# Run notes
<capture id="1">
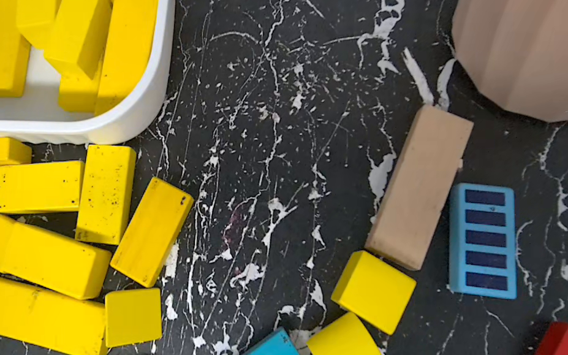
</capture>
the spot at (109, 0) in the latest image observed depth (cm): 26.3
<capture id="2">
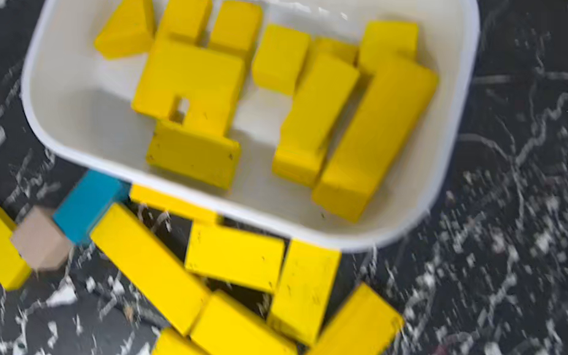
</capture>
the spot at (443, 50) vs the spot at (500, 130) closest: spot at (443, 50)
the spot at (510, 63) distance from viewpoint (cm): 29.6
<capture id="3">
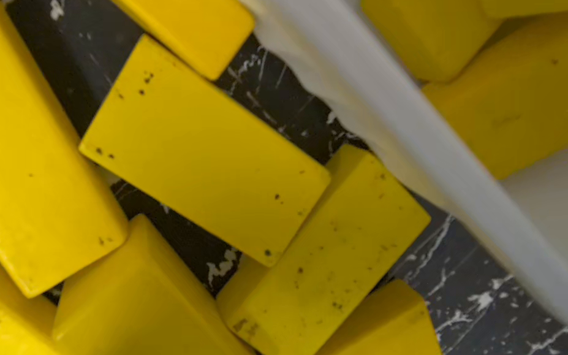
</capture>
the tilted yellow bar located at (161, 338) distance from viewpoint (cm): 9.6
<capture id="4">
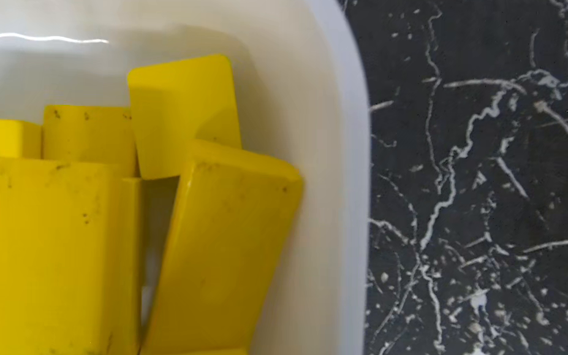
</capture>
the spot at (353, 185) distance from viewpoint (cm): 8.8
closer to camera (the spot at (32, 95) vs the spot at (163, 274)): spot at (163, 274)
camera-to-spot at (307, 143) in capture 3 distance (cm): 12.5
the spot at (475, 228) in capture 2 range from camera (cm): 28.0
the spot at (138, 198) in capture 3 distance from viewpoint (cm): 11.1
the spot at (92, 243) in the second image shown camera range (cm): 27.6
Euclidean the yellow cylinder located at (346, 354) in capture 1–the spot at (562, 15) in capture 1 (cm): 17.4
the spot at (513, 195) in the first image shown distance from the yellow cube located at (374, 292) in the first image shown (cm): 10.9
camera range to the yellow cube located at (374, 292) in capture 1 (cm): 23.4
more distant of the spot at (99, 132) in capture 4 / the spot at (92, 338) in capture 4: spot at (99, 132) in capture 4
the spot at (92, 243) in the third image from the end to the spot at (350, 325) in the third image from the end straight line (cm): 17.9
